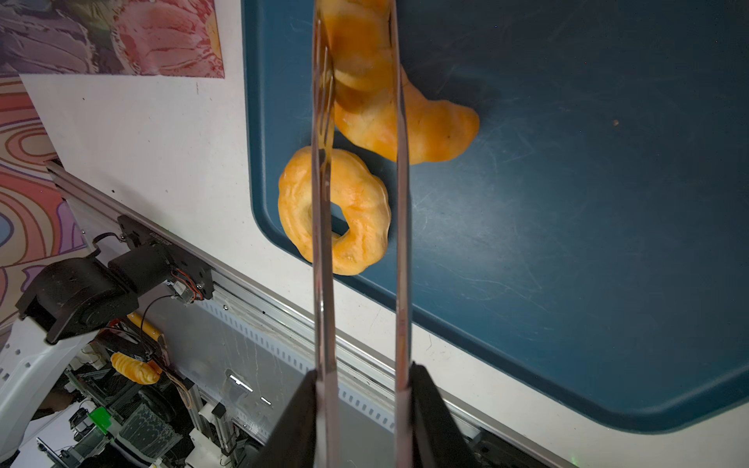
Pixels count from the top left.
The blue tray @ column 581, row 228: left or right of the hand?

Right.

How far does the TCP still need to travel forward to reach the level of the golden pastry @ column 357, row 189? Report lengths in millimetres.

120 mm.

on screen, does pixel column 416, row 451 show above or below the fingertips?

Below.

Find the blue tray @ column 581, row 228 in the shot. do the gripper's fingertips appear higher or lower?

Lower.

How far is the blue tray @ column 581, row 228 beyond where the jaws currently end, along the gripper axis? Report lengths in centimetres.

8.5 cm.

